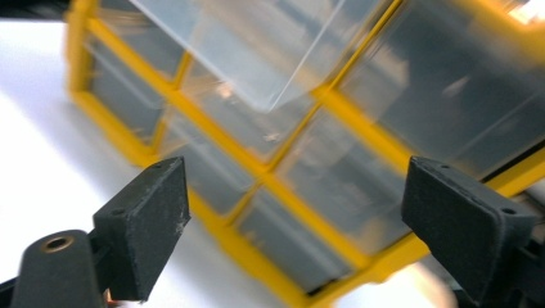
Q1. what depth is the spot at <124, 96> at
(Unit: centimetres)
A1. About 31.8 centimetres.

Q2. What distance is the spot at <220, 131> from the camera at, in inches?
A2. 10.3 inches or so.

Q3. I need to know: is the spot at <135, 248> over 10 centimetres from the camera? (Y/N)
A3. N

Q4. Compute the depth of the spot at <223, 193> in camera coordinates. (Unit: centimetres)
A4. Maybe 29.8 centimetres.

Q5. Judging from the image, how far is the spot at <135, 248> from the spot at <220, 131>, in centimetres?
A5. 20.1 centimetres or so.

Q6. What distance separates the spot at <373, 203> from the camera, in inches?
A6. Roughly 8.7 inches.

